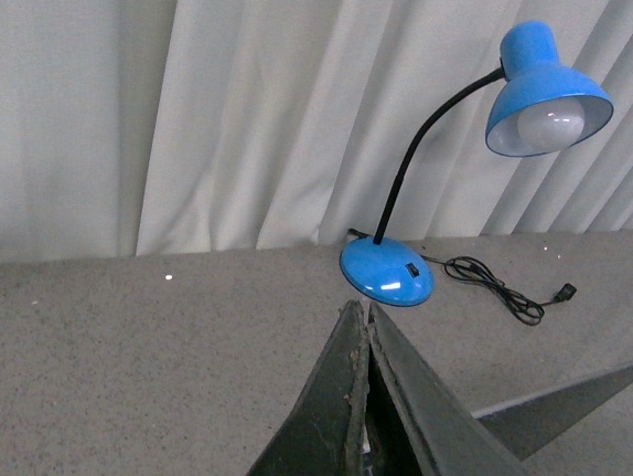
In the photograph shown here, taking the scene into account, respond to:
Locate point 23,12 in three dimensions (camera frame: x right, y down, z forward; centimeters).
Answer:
(-23.3, -17.9, 34.3)

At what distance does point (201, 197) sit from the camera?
1.791 ft

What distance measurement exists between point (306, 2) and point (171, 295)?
0.351m

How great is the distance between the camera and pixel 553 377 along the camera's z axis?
0.552 meters

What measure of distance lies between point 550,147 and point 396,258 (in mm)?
250

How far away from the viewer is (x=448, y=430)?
6.3cm

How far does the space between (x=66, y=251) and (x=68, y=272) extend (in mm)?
25

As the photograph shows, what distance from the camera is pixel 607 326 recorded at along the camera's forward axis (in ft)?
2.220

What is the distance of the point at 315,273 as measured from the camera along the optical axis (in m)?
0.607

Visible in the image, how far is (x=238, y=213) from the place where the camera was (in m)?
0.575

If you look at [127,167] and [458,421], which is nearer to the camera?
[458,421]

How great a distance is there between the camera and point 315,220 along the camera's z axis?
62.1 centimetres

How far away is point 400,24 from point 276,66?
15.4cm

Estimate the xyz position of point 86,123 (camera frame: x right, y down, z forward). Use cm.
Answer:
(-22.1, -11.0, 41.6)

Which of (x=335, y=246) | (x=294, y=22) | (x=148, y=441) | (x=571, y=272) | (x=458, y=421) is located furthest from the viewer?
(x=571, y=272)

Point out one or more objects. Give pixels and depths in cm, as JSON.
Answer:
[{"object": "blue desk lamp", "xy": [524, 86], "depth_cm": 41.3}]

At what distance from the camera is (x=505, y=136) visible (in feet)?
1.482

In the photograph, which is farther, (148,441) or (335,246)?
(335,246)
